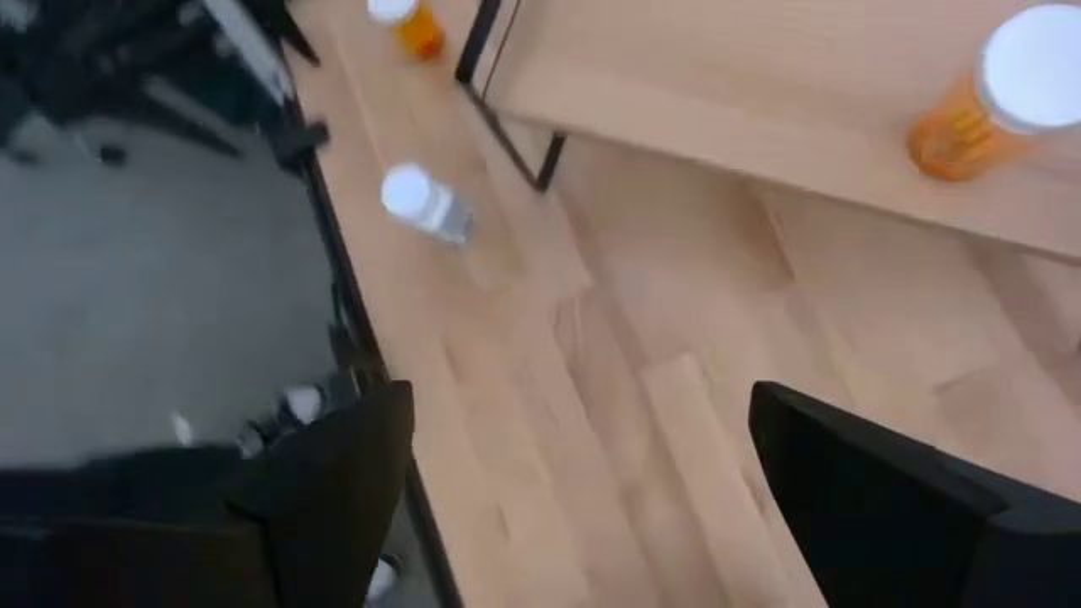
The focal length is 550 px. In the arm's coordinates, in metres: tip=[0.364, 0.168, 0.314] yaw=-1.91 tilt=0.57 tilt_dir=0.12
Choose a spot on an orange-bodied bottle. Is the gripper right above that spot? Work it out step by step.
Orange-bodied bottle: at (1010, 102)
Where the gripper would land: (666, 391)
Error right in the image: about 0.133 m
Error up in the image: about 0.103 m
Image right, in the arm's axes = (cos(yaw), sin(yaw)) = (cos(-1.91), sin(-1.91)) = (-0.333, -0.943)
Image up, in the arm's axes = (-sin(yaw), cos(yaw)) = (0.943, -0.333)
Move = error right * image right + error up * image up = 0.133 * (-0.333, -0.943) + 0.103 * (0.943, -0.333) = (0.053, -0.160) m
New position = tip + move = (0.364, 0.168) + (0.053, -0.160) = (0.417, 0.008) m
Distance to move = sqrt(0.053^2 + (-0.160)^2) = 0.169 m
Lined up (within 0.02 m)? 0.169 >= 0.02, so no
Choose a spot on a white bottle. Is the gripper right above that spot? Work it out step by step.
White bottle: at (423, 203)
Where the gripper would land: (666, 391)
Error right in the image: about -0.164 m
Error up in the image: about 0.133 m
Image right, in the arm's axes = (cos(yaw), sin(yaw)) = (cos(-1.91), sin(-1.91)) = (-0.333, -0.943)
Image up, in the arm's axes = (-sin(yaw), cos(yaw)) = (0.943, -0.333)
Move = error right * image right + error up * image up = -0.164 * (-0.333, -0.943) + 0.133 * (0.943, -0.333) = (0.180, 0.110) m
New position = tip + move = (0.364, 0.168) + (0.180, 0.110) = (0.544, 0.278) m
Distance to move = sqrt(0.180^2 + 0.110^2) = 0.211 m
Lined up (within 0.02 m)? 0.211 >= 0.02, so no
